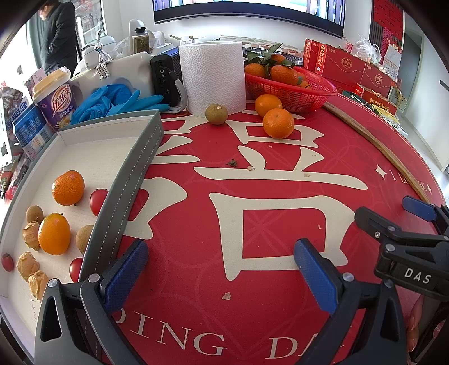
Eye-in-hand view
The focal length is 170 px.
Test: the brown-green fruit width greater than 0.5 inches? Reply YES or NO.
YES.
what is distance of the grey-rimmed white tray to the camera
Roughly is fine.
About 5 inches.
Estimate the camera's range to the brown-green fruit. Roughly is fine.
About 7 inches.
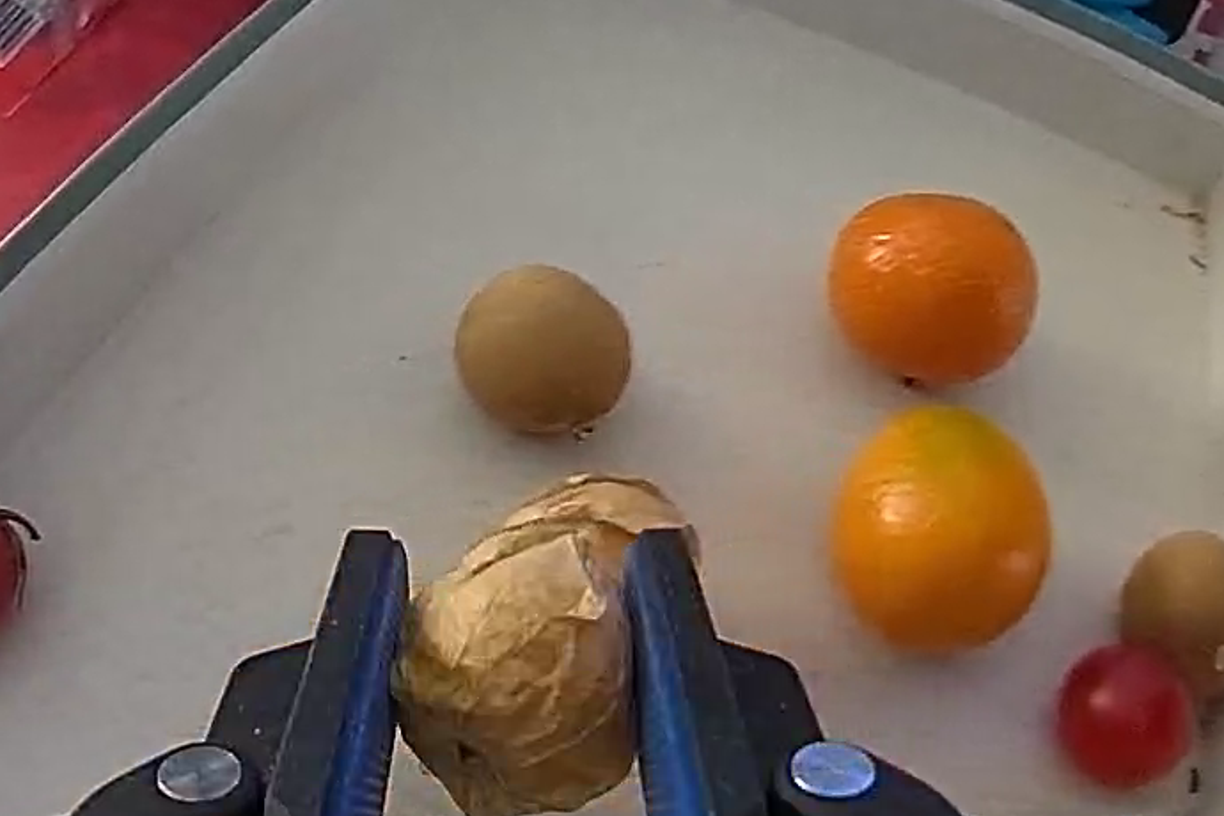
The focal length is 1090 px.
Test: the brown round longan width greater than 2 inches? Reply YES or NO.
NO.
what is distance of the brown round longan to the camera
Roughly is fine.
About 6 inches.
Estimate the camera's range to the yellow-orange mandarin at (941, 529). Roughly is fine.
About 5 inches.
